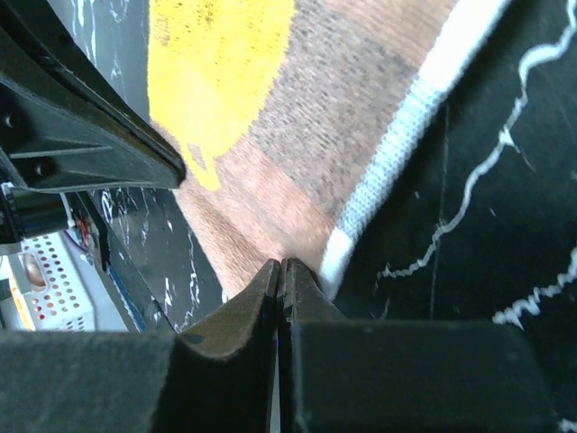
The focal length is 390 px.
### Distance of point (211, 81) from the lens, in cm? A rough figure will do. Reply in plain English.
Point (211, 81) sits 17cm from the camera.

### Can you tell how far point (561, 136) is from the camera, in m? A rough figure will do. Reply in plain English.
Point (561, 136) lies at roughly 0.08m from the camera.

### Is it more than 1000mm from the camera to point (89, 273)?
no

